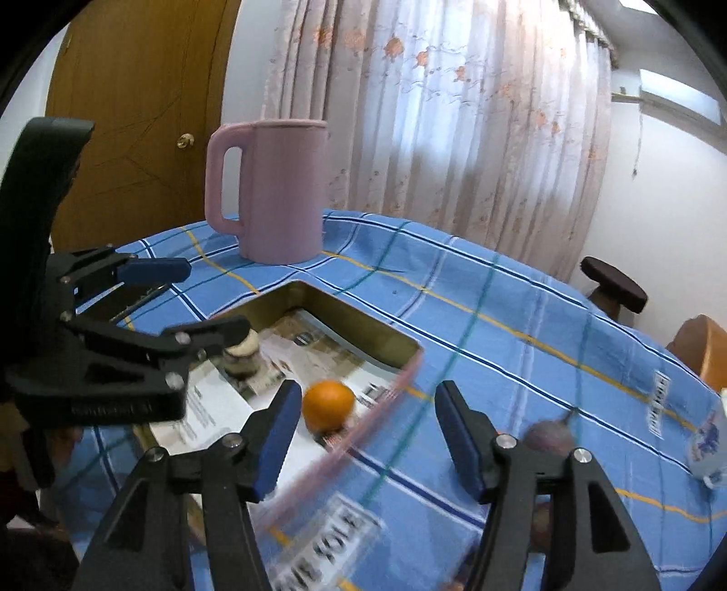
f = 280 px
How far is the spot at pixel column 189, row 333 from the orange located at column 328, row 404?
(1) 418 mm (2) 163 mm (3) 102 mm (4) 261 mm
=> 3
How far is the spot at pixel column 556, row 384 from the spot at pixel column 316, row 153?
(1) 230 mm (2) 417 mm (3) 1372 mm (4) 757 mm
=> 2
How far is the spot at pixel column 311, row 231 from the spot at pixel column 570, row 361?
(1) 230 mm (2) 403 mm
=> 2
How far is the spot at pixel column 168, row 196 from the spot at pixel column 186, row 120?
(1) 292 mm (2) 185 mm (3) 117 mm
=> 1
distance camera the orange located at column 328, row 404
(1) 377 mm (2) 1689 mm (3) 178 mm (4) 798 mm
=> 3
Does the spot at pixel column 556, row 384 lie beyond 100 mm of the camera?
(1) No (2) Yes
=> 2
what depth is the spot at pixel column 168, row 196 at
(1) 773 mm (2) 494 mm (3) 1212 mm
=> 1
